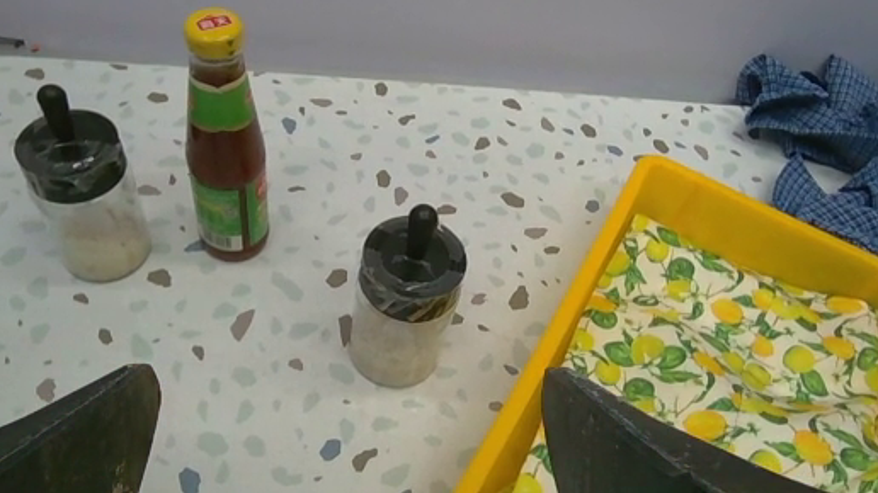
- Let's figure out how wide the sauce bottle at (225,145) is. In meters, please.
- about 0.047 m
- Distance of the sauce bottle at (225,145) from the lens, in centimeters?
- about 41.3 cm
